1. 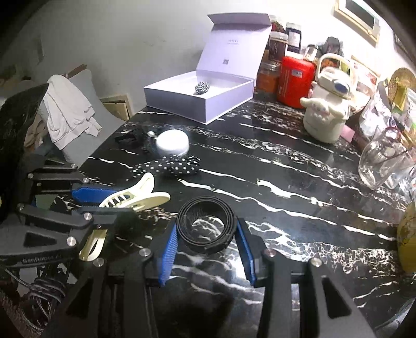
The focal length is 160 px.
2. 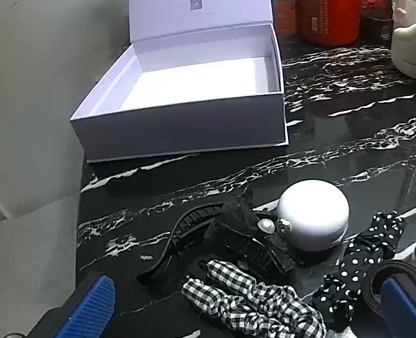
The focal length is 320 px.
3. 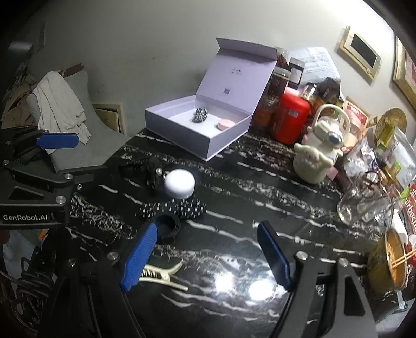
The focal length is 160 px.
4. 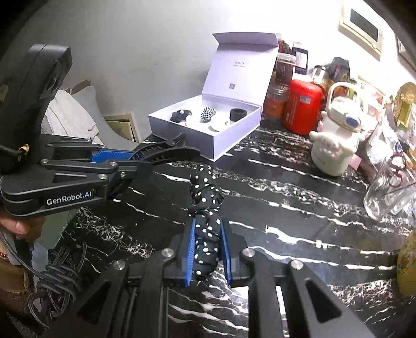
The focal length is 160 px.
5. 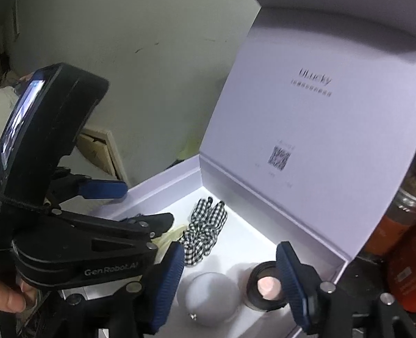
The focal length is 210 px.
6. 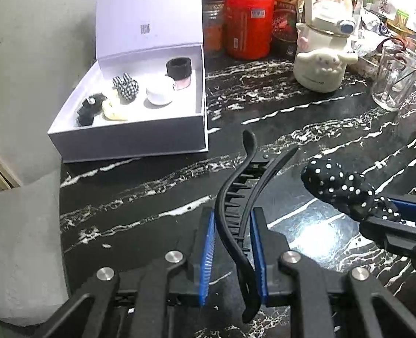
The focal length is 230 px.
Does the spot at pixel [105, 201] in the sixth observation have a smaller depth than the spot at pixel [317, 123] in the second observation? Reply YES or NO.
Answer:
YES
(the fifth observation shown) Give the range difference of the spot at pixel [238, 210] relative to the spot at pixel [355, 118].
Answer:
11.3 cm
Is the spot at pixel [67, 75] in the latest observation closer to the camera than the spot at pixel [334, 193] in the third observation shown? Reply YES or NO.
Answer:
NO
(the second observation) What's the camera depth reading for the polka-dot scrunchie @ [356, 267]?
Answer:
17.3 cm
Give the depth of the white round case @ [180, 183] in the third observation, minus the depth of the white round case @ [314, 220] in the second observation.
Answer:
5.1 cm
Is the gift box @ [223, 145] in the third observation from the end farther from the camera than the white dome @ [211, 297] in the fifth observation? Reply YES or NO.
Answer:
YES
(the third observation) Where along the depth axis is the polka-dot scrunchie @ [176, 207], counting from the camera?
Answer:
22.9 cm
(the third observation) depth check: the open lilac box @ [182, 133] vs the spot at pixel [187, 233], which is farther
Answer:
The open lilac box @ [182, 133]
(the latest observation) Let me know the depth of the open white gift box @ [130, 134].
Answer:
26.3 cm
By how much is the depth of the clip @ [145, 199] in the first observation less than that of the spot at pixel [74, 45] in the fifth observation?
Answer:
44.5 cm
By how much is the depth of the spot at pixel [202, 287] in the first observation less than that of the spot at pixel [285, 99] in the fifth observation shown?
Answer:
6.5 cm
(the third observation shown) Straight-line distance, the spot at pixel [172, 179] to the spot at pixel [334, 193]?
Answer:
41.3 cm
